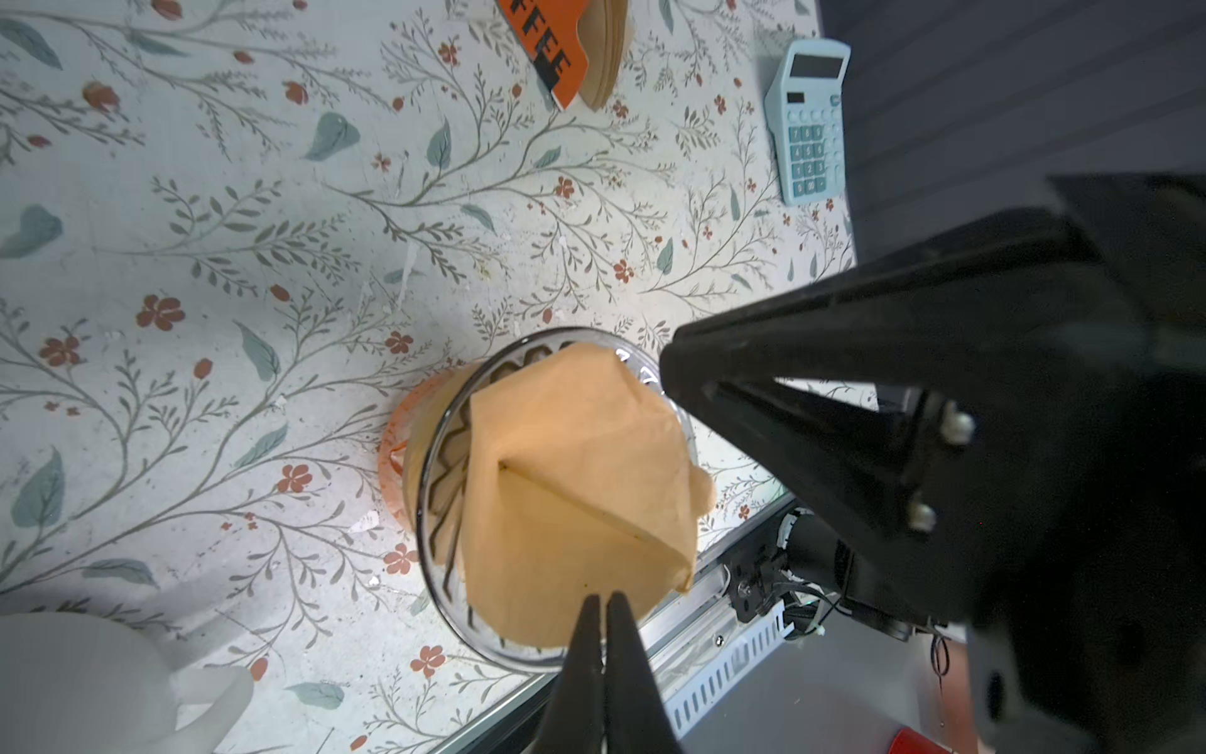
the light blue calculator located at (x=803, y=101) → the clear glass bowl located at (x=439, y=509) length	521 mm.
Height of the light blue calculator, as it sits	42 mm.
